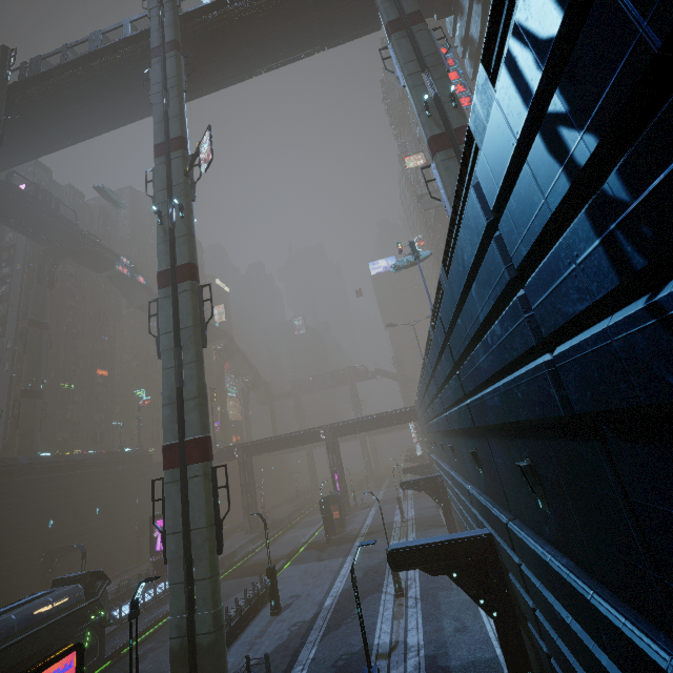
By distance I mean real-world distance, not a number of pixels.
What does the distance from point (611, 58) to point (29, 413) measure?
53.7 metres

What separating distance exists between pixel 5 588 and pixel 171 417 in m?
31.6

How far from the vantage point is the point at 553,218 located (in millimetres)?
3314

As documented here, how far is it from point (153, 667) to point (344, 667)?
13.2 metres

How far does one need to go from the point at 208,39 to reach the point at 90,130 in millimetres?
14616

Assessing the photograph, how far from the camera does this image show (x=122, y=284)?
54.9m

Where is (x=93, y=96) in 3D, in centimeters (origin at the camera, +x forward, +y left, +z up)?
(2927, 2117, 2090)

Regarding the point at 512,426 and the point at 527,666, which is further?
the point at 527,666

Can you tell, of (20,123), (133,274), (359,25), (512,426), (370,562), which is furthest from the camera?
(133,274)

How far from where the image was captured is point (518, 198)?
384 cm

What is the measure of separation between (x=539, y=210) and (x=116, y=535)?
54.1 metres

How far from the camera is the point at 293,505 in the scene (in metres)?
66.4

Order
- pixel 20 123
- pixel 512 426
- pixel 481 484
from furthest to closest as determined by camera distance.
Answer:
pixel 20 123
pixel 481 484
pixel 512 426

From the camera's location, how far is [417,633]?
15.4 meters

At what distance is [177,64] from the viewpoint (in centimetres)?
2266

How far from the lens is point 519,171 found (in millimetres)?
3908

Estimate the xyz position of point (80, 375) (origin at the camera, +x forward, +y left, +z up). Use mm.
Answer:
(54531, 41495, -6390)

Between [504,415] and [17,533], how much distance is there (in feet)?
148

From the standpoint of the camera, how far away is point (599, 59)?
228 centimetres

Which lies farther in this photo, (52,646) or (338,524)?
(338,524)

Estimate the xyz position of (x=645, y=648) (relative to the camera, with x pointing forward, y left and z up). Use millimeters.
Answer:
(3631, -3330, -3364)

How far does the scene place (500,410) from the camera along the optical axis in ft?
22.0

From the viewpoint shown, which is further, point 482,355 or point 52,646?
point 52,646
